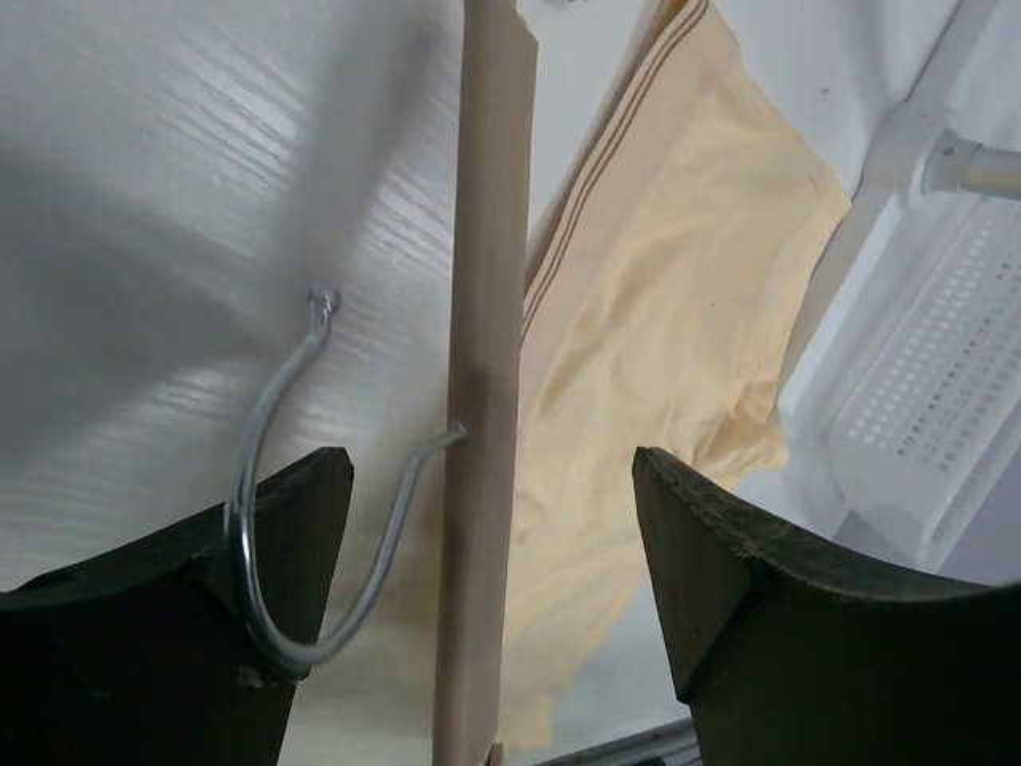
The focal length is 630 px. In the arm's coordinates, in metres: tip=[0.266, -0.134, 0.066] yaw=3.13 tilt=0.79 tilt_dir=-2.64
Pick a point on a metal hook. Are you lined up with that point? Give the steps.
Metal hook: pixel (295, 655)
Going straight down, the gripper lands at: (488, 458)
Gap right in the image ~ -0.057 m
Gap up in the image ~ -0.011 m
Image right, in the arm's axes = (cos(yaw), sin(yaw)) = (cos(3.13), sin(3.13)) = (-1.000, 0.012)
Image up, in the arm's axes = (-sin(yaw), cos(yaw)) = (-0.012, -1.000)
Move = gap right * image right + gap up * image up = -0.057 * (-1.000, 0.012) + (-0.011) * (-0.012, -1.000) = (0.057, 0.010) m
Target = tip + move = (0.266, -0.134) + (0.057, 0.010) = (0.323, -0.124) m
Distance to move = sqrt(0.057**2 + 0.010**2) = 0.058 m
Lined up (within 0.02 m)? 0.058 >= 0.02, so no
